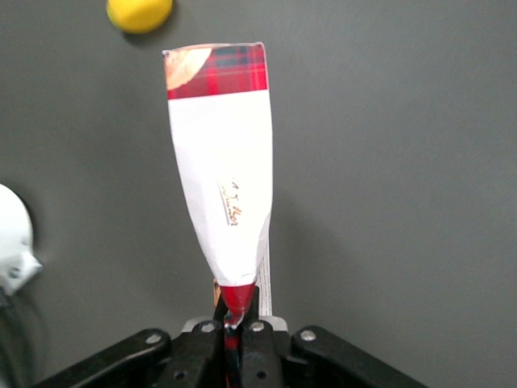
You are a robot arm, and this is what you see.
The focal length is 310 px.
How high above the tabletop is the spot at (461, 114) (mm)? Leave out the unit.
0
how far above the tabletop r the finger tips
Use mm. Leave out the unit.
191
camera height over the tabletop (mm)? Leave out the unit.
343
